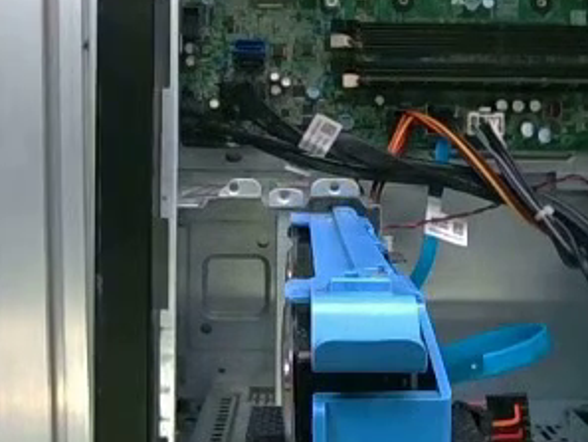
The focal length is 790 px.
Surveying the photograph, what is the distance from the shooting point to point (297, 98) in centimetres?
41.6

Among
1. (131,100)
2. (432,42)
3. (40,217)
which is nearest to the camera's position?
(131,100)

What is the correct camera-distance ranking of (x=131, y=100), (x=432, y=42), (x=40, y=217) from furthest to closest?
(x=40, y=217) > (x=432, y=42) > (x=131, y=100)

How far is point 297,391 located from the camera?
12.8cm

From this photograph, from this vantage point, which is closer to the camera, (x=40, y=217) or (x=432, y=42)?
(x=432, y=42)

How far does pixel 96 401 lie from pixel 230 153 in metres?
0.188

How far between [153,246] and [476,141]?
7.59 inches

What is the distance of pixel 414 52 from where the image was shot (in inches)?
16.02

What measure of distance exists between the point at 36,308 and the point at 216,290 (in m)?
0.103

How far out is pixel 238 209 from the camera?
0.437 m

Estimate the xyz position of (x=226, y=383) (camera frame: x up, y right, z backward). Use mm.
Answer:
(-89, -37, -447)

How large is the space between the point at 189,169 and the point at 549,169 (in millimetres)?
198

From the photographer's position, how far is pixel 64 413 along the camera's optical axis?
45.5 centimetres

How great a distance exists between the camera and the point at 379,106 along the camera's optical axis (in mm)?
414

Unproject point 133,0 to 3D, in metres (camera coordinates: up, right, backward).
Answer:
(0.074, -0.054, -0.260)

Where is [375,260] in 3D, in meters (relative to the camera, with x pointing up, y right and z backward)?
(-0.008, 0.016, -0.159)

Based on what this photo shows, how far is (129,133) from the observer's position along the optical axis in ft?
0.865

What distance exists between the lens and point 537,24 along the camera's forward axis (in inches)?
16.09

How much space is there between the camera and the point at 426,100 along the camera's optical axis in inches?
16.22

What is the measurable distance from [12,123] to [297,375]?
35.8cm

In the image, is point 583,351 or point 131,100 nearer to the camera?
point 131,100

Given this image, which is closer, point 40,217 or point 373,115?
point 373,115

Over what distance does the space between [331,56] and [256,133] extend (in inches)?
2.74
